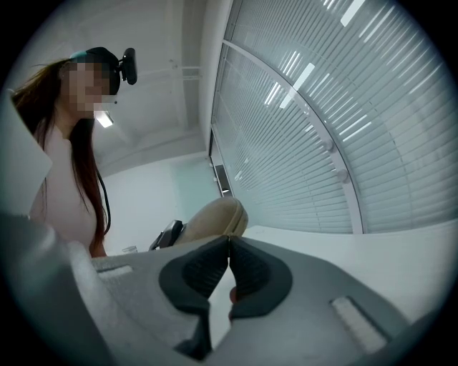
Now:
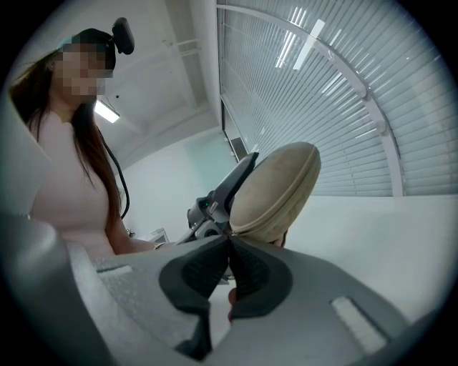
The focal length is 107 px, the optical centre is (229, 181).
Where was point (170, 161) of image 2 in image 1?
[153, 178]
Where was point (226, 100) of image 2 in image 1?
[215, 129]
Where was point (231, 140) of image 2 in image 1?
[216, 166]
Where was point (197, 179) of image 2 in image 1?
[177, 200]
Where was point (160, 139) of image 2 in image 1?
[147, 154]
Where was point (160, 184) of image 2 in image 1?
[139, 199]
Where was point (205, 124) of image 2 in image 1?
[193, 147]
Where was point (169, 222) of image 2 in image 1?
[142, 241]
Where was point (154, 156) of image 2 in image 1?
[138, 169]
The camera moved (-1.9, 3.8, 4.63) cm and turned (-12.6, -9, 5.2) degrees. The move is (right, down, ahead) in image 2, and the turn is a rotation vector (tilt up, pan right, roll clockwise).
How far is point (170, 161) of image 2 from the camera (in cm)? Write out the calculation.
In image 1: (153, 178)
Lens distortion: too large to triangulate
Estimated depth ~ 222.5 cm
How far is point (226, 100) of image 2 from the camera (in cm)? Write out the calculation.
In image 1: (215, 129)
Lens distortion: too large to triangulate
Estimated depth ~ 123.8 cm
